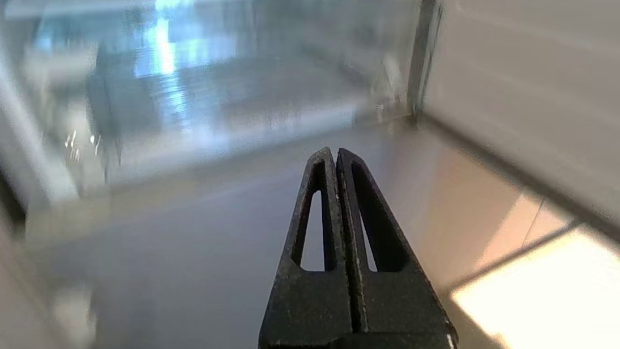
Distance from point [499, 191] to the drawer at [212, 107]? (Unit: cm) About 74.1 cm, straight-line.
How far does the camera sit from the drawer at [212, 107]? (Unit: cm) Its depth is about 46.8 cm.
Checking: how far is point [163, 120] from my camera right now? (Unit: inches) I'd say 17.7 in.
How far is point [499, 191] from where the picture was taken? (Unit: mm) Around 903 mm.
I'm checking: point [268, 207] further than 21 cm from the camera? Yes
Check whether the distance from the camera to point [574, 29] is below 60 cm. Yes
